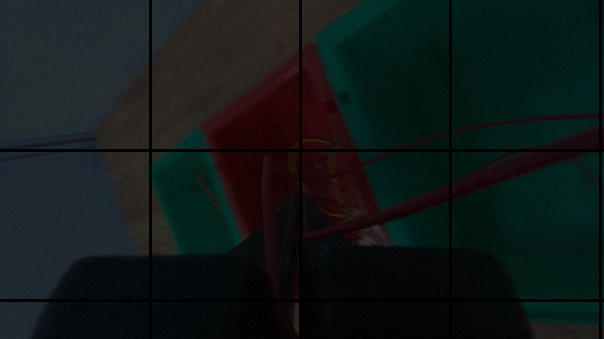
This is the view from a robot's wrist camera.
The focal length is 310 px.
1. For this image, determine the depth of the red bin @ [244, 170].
24.0 centimeters
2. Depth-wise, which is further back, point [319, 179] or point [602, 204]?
Point [319, 179]
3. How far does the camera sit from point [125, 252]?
68.7 centimeters
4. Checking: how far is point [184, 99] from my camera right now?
38.6 centimeters
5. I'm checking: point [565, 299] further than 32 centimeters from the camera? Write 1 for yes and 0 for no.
0
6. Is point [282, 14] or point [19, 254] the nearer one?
Point [282, 14]
